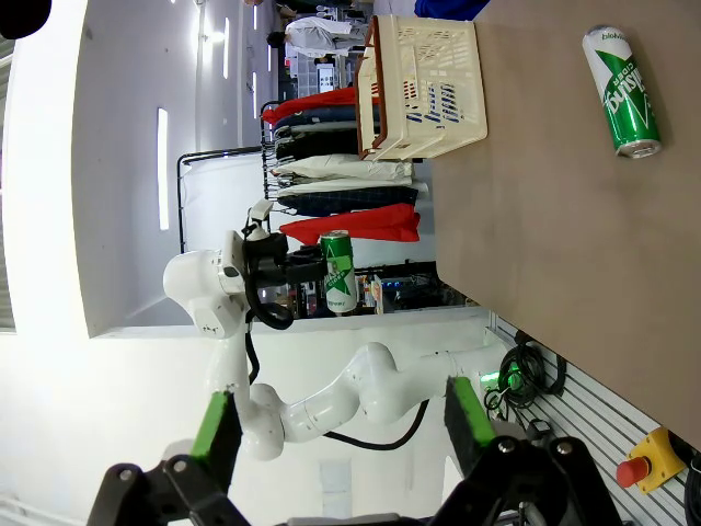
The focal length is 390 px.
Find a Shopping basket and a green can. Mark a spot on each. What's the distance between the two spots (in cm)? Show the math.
Shopping basket: at (422, 82), depth: about 66.6 cm
Green can: at (337, 273), depth: about 62.8 cm
Gap across the image: about 38.4 cm
Depth gap = 66.6 - 62.8 = 3.8 cm
Distance = sqrt(gap across the image^2 + depth gap^2) = sqrt(38.4^2 + 3.8^2) = 38.6 cm
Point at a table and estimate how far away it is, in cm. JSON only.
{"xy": [570, 219], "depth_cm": 46.8}
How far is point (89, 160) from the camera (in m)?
2.00
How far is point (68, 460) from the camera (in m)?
1.97
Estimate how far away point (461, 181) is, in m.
0.86
